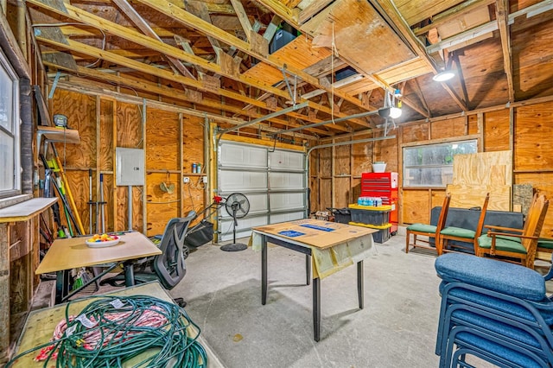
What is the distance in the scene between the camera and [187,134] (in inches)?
196

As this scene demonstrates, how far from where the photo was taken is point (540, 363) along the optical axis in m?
1.01

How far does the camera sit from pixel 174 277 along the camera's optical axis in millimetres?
2281

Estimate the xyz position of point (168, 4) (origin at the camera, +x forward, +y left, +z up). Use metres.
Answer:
(2.04, 0.94, 1.55)

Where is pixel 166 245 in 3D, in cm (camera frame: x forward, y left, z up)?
(216, 101, -57)

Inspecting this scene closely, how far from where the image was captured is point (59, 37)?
8.41 feet

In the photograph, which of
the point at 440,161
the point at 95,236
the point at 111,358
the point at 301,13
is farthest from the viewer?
the point at 440,161

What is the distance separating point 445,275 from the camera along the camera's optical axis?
4.15ft

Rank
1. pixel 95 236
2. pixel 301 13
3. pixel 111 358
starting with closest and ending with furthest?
pixel 111 358 < pixel 301 13 < pixel 95 236

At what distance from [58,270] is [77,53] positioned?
312cm

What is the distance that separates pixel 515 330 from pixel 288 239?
4.84 feet

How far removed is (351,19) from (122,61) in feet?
9.23

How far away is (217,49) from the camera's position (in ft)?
10.1

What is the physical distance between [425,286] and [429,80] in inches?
146

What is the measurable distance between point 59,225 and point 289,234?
3.19 meters

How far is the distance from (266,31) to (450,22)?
1.90 meters

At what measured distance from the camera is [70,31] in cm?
278

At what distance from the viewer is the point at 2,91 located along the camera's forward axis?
64.1 inches

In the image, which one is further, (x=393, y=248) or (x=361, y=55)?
(x=393, y=248)

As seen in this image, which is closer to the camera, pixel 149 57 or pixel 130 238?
pixel 130 238

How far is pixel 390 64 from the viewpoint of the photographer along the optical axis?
2498 millimetres

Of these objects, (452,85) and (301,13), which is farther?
(452,85)

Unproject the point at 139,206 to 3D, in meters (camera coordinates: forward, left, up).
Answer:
(4.36, 2.54, -0.42)
